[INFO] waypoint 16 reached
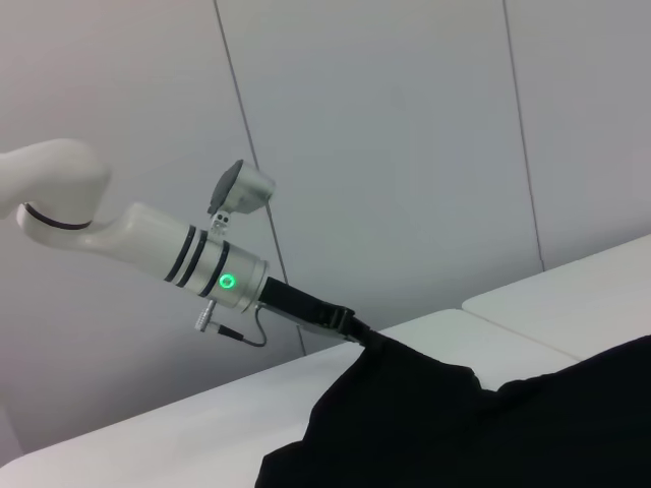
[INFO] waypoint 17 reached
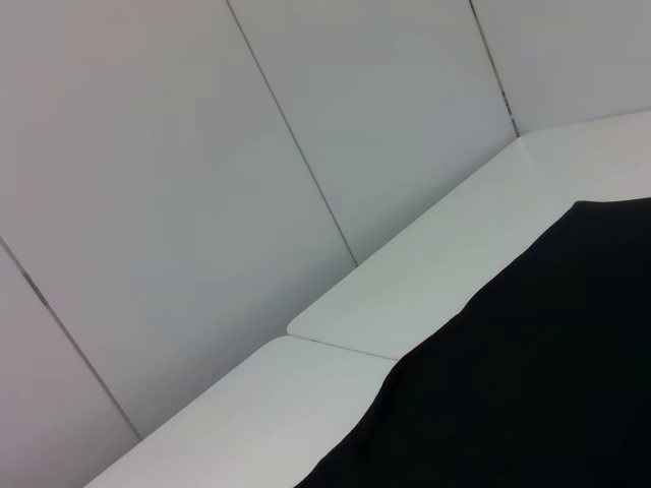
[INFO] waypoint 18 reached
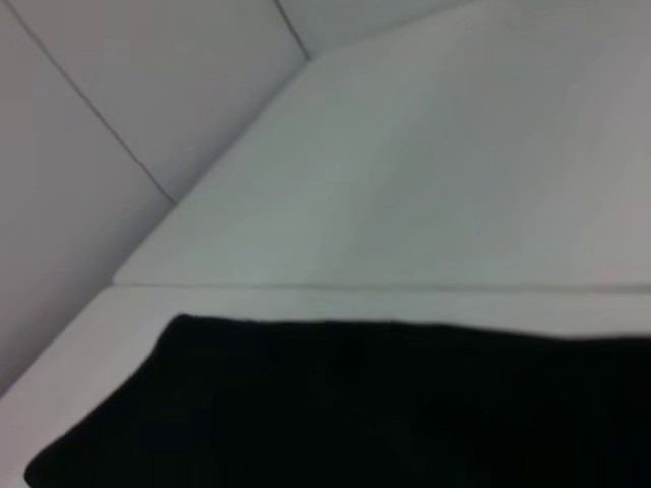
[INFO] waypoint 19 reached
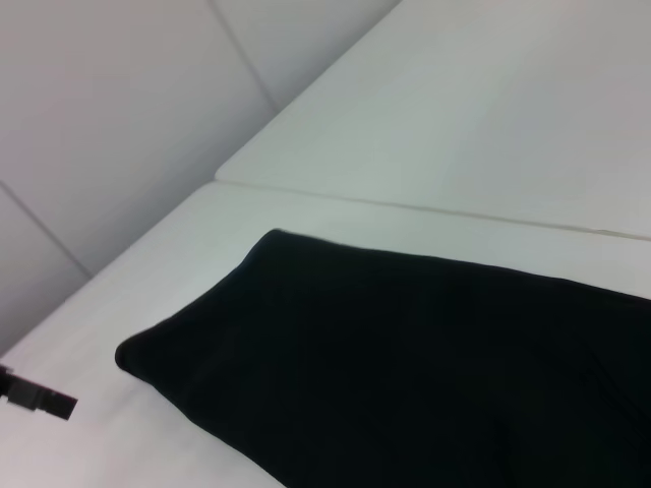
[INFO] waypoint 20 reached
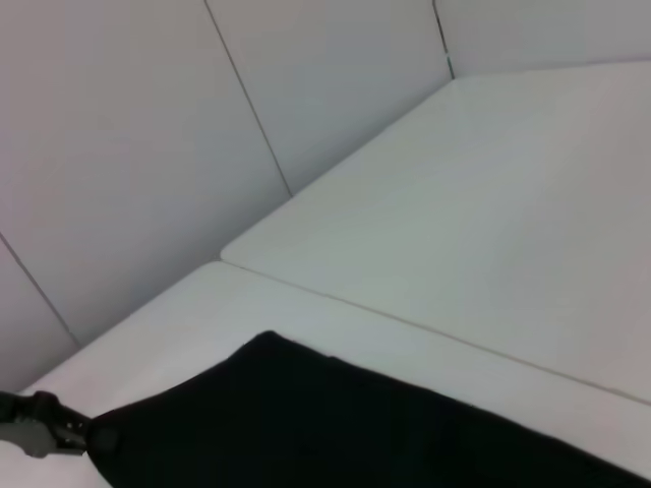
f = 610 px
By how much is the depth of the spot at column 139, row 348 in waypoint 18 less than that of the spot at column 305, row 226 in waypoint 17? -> 233 millimeters
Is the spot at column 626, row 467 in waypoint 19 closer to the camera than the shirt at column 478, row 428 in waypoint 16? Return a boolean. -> true
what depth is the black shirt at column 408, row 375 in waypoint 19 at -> 420 millimeters
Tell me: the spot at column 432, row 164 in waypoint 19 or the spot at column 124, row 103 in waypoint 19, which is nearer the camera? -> the spot at column 432, row 164 in waypoint 19
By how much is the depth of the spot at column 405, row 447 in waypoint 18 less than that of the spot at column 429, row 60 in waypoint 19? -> 463 millimeters
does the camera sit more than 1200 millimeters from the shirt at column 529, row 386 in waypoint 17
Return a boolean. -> false
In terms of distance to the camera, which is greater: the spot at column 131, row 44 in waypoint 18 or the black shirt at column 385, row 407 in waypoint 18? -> the spot at column 131, row 44 in waypoint 18
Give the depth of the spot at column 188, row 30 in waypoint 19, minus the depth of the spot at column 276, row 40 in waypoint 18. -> -221 millimeters
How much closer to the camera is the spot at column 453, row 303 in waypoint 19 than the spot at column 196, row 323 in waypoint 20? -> 285 millimeters
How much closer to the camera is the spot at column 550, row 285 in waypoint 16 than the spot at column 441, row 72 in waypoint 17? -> 154 millimeters
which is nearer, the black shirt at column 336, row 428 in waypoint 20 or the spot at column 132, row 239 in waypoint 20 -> the black shirt at column 336, row 428 in waypoint 20
